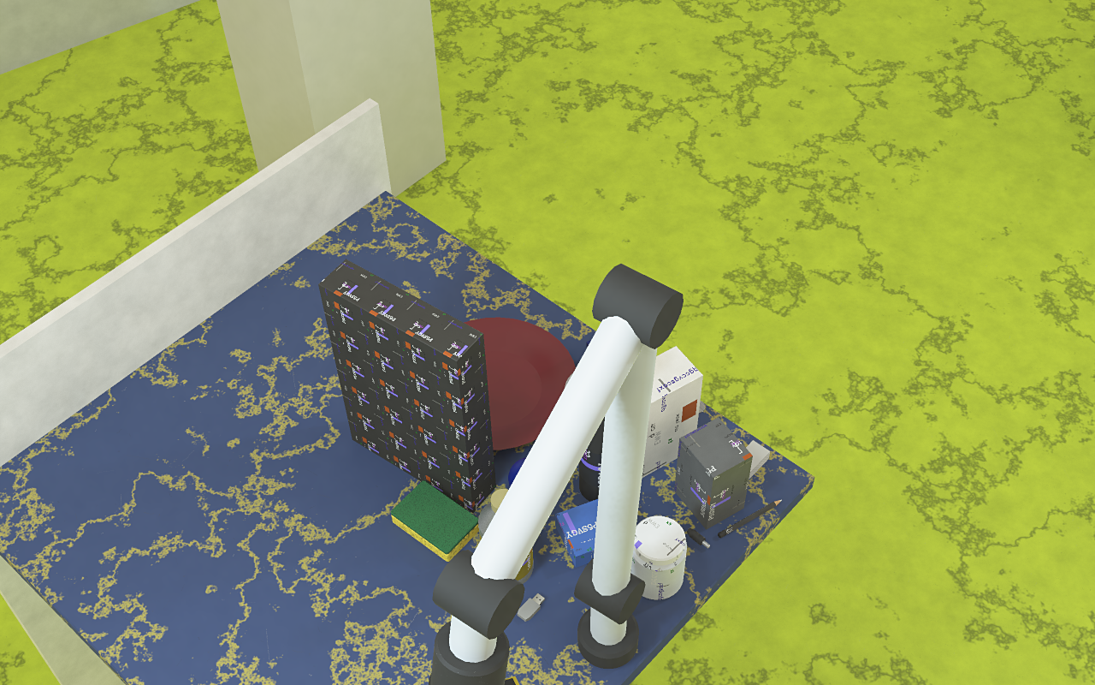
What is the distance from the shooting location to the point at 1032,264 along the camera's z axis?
318.2 centimetres

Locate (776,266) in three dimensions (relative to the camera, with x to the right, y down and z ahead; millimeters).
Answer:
(543, -180, 3191)

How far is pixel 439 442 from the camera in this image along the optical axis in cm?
171.9

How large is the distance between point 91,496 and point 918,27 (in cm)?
277.5

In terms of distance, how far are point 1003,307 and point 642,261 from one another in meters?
0.839

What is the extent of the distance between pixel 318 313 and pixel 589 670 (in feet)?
2.325

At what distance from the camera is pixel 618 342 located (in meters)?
1.206

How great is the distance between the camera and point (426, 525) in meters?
1.759

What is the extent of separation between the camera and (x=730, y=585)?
8.679 ft

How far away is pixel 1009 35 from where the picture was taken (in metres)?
3.738

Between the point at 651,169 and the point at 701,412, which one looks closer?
the point at 701,412

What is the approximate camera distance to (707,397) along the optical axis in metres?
2.944

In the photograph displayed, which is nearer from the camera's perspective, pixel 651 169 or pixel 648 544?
pixel 648 544

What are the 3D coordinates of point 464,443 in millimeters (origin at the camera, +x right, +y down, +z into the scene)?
(-103, 127, 1678)

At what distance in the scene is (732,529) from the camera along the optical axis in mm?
1769

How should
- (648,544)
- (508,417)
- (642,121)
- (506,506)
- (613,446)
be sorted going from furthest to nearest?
(642,121)
(508,417)
(648,544)
(613,446)
(506,506)

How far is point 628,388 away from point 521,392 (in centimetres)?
65.6
